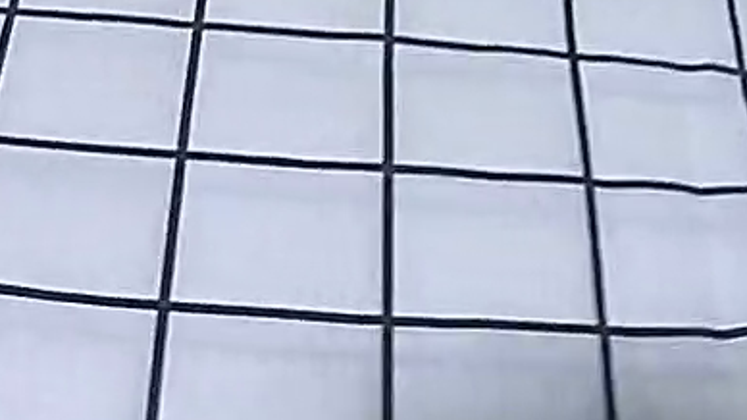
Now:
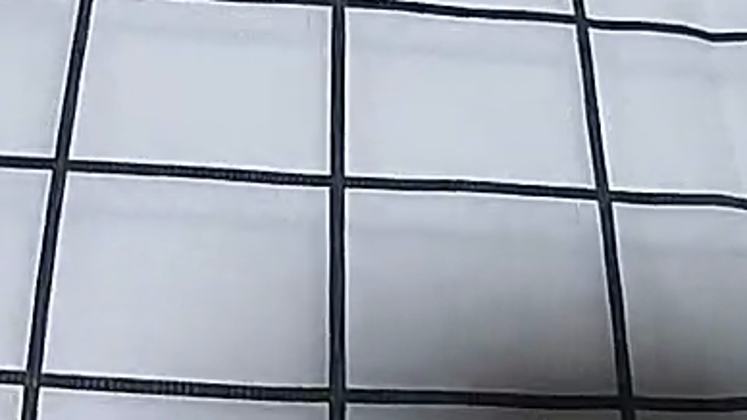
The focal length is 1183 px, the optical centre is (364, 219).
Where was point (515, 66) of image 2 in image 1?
[533, 220]
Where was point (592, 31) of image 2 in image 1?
[596, 190]
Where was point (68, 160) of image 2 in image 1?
[170, 303]
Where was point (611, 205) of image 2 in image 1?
[609, 338]
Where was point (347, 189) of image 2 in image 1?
[396, 327]
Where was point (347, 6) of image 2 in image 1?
[395, 172]
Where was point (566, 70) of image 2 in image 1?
[575, 223]
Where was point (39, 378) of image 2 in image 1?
out of view
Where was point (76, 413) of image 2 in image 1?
out of view
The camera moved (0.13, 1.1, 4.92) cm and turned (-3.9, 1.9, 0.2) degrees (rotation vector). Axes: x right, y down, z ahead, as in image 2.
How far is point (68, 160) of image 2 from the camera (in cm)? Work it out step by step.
In image 1: (170, 303)
Lens distortion: small
With the camera's turn undone = (170, 303) rotated by (3.9, -1.9, -0.2) degrees = (130, 223)
Disparity in y = 223 − 160 = 63 px
Pixels from centre = 223 − 219 = 4 px
Depth = (focal length × move down − pixels from centre × move ahead) ÷ disparity = (1183 × 1.1 − 4 × 4.92) ÷ 63 = (1301.3 − 19.68) ÷ 63 = 1281.62 ÷ 63 = 20.3 cm
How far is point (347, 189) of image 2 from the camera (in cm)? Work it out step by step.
In image 1: (396, 327)
Lens distortion: small
With the camera's turn undone = (396, 327) rotated by (3.9, -1.9, -0.2) degrees = (357, 246)
Disparity in y = 246 − 189 = 57 px
Pixels from centre = 246 − 219 = 27 px
Depth = (focal length × move down − pixels from centre × move ahead) ÷ disparity = (1183 × 1.1 − 27 × 4.92) ÷ 57 = (1301.3 − 132.84) ÷ 57 = 1168.46 ÷ 57 = 20.5 cm
